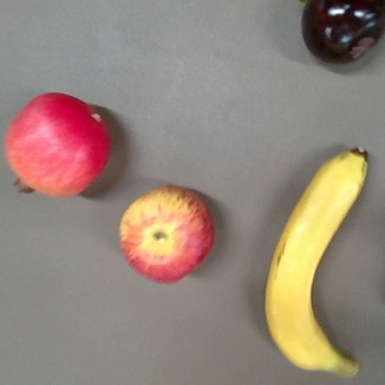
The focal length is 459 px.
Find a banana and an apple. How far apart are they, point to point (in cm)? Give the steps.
Banana: at (312, 266), depth: about 35.8 cm
Apple: at (167, 232), depth: about 33.9 cm
Offset across the image: about 11.4 cm
Depth offset = 35.8 - 33.9 = 1.9 cm
Distance = sqrt(offset across the image^2 + depth offset^2) = sqrt(11.4^2 + 1.9^2) = 11.6 cm
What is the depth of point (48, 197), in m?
0.414
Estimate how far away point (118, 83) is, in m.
0.385
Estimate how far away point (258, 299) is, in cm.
40.8
